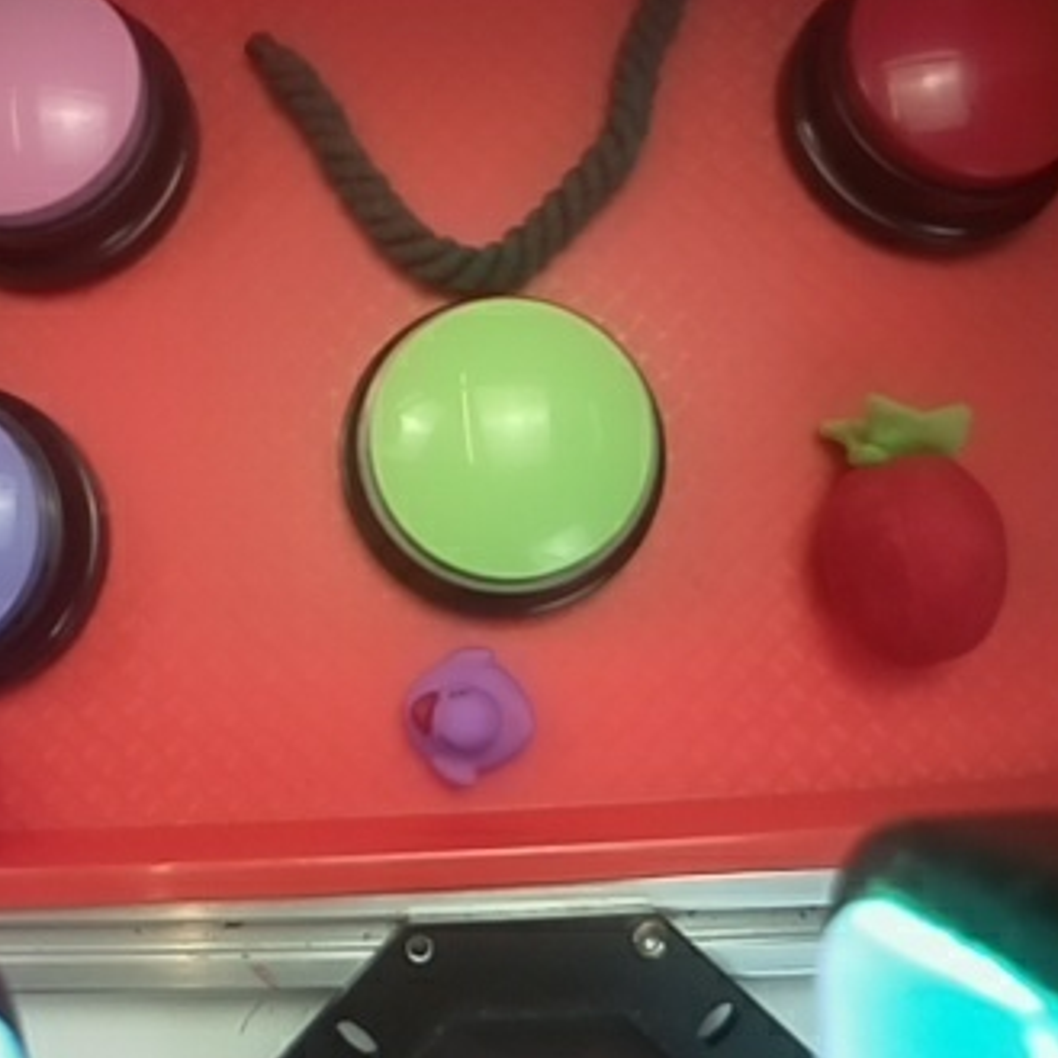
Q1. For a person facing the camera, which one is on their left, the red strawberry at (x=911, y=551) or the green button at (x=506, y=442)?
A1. the red strawberry

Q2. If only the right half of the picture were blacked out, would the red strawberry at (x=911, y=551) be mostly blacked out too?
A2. yes

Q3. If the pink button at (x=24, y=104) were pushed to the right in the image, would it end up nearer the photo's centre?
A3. yes

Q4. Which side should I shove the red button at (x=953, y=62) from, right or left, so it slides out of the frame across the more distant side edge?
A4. right

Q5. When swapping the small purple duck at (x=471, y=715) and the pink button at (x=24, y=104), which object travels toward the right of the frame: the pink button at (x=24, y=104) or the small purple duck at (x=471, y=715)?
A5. the pink button

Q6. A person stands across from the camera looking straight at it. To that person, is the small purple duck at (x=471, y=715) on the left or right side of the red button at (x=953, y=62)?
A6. right

